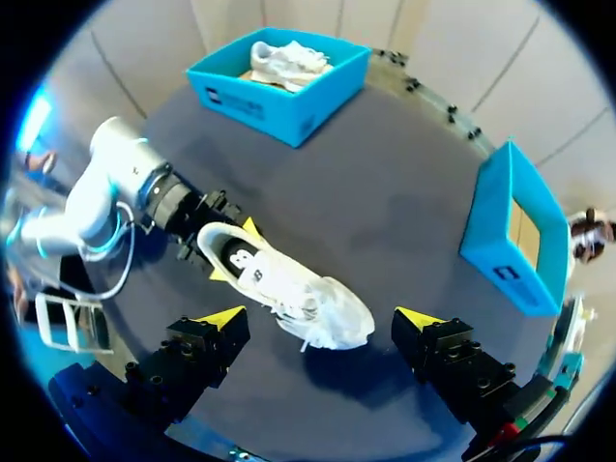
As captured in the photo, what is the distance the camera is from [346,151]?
404 millimetres

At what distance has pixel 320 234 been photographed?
1.177 ft

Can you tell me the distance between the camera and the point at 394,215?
0.37 metres

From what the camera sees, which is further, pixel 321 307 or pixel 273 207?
pixel 273 207

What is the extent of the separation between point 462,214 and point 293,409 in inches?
21.41

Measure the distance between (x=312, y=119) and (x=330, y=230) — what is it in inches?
9.07

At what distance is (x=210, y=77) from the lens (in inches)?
12.57

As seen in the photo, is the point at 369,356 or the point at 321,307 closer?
the point at 321,307

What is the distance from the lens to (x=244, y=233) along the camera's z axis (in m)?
0.28

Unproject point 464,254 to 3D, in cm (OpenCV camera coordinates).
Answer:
(32.1, 4.7, 32.8)

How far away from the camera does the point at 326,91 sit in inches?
13.14

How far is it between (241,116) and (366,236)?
1.271 feet

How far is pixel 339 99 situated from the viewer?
1.336 ft

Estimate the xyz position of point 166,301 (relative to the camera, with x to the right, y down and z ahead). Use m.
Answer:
(-0.295, 0.141, 0.329)

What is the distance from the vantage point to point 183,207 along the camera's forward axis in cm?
22.5

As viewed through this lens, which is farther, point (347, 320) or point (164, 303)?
point (164, 303)

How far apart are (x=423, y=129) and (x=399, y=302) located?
43.1 cm
